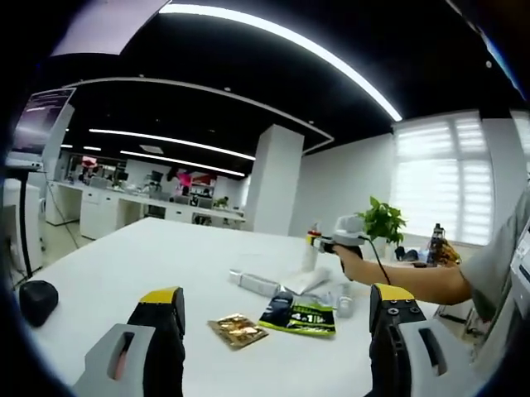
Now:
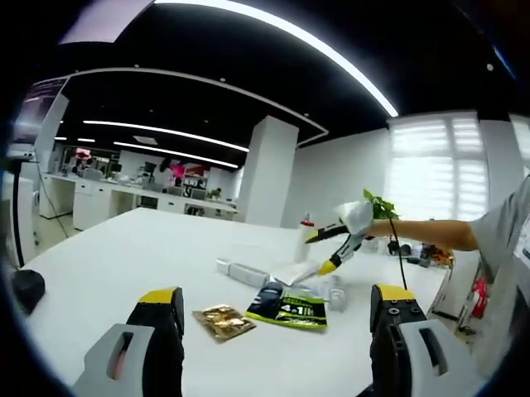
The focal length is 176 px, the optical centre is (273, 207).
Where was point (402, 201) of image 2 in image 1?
[409, 206]
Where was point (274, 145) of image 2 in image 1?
[280, 153]
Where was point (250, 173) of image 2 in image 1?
[257, 181]
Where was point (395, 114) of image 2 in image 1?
[399, 118]
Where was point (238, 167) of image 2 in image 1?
[244, 175]
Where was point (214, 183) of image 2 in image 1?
[220, 191]
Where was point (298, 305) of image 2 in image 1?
[308, 313]
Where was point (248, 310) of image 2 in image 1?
[261, 319]
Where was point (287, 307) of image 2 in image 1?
[298, 315]
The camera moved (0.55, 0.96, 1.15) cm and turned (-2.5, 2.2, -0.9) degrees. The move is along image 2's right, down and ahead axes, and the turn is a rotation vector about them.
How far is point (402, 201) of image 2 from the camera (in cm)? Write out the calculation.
In image 1: (409, 206)
Lens distortion: too large to triangulate
Depth by eye ≈ 201.8 cm
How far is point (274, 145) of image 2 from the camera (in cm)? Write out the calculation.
In image 1: (280, 153)
Lens distortion: small
Corrected for the turn = (280, 153) rotated by (2.5, -2.2, 0.9) degrees = (274, 145)
Parallax in x = 274 − 274 = 0 px, too small to triangulate
Depth by eye ≈ 322.2 cm
